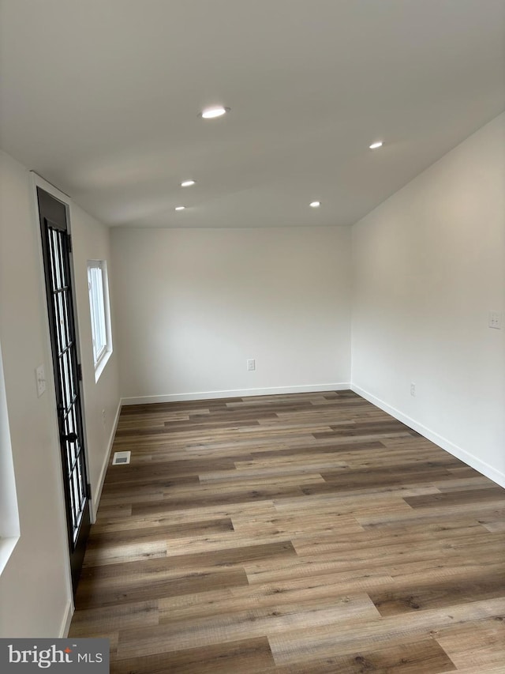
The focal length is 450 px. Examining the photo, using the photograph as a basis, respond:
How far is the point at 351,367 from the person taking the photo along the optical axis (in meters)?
6.23

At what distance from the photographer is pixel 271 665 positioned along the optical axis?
190cm

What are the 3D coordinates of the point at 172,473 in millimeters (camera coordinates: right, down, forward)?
(-662, 1129, 3744)

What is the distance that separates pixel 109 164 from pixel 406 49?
1.56 metres

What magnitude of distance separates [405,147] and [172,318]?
10.9 feet

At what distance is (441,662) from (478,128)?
11.2 feet

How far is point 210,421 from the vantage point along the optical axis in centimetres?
504

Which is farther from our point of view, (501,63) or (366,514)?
(366,514)

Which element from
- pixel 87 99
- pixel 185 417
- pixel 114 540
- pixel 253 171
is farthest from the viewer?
pixel 185 417

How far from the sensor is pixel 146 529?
9.64ft

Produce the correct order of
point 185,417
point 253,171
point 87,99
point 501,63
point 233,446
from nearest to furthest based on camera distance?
point 87,99, point 501,63, point 253,171, point 233,446, point 185,417

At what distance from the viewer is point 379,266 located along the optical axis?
5.20 metres

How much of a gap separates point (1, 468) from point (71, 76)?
50.7 inches

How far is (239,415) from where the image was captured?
17.2 ft

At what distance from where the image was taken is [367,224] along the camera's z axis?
5.46m

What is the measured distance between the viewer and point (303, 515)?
307 centimetres

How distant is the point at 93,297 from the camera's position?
4605mm

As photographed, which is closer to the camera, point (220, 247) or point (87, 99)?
point (87, 99)

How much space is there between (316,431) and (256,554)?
2148 millimetres

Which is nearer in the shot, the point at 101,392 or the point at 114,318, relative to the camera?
the point at 101,392

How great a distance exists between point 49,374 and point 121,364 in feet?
12.0

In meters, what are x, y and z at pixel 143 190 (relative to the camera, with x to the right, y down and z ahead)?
(-0.82, -1.10, 3.41)

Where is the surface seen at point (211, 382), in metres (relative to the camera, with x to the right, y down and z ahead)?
(-0.54, 0.59, 5.93)
